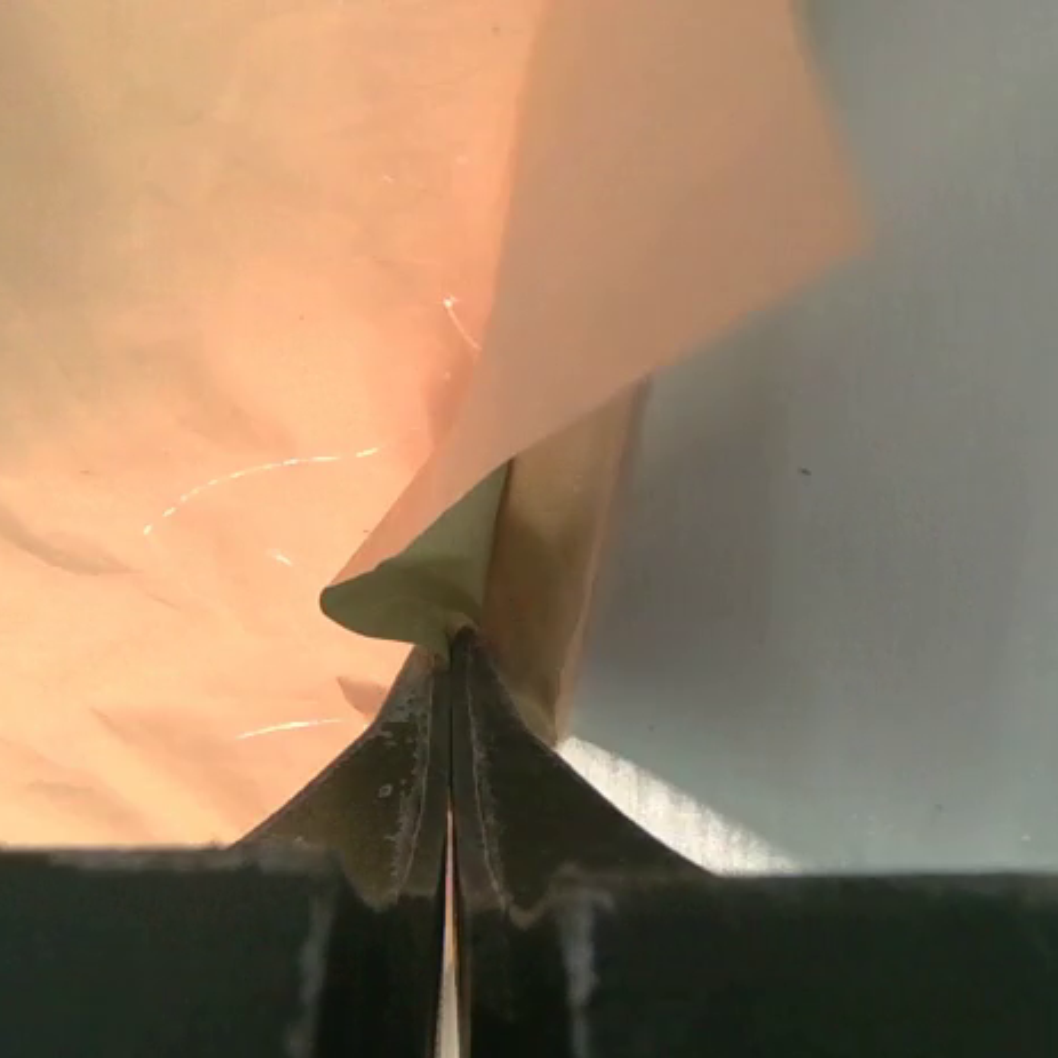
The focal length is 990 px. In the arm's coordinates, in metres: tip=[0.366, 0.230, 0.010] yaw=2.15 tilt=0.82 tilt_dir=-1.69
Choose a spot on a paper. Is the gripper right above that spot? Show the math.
Paper: at (67, 291)
Spot straight below the gripper: (461, 655)
Error right in the image ≈ -0.075 m
Error up in the image ≈ 0.049 m
Image right, in the arm's axes = (cos(yaw), sin(yaw)) = (cos(2.15), sin(2.15)) = (-0.547, 0.837)
Image up, in the arm's axes = (-sin(yaw), cos(yaw)) = (-0.837, -0.547)
Move = error right × image right + error up × image up = -0.075 × (-0.547, 0.837) + 0.049 × (-0.837, -0.547) = (0.000, -0.090) m
Target = tip + move = (0.366, 0.230) + (0.000, -0.090) = (0.366, 0.140) m
Distance to move = √(0.000² + (-0.090)²) = 0.090 m
Lined up (within 0.02 m)? 0.090 ≥ 0.02, so no
